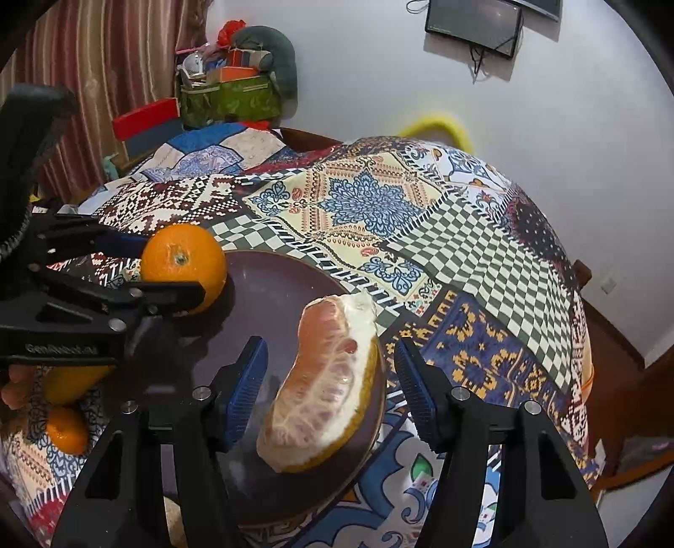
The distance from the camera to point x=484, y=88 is 743 mm.
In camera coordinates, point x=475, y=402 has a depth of 68 mm.
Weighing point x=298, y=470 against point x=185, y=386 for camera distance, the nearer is point x=298, y=470.
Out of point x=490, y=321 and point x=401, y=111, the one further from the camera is point x=401, y=111.
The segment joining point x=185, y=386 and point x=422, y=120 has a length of 1322 mm.
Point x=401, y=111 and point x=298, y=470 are 1364 mm apart.
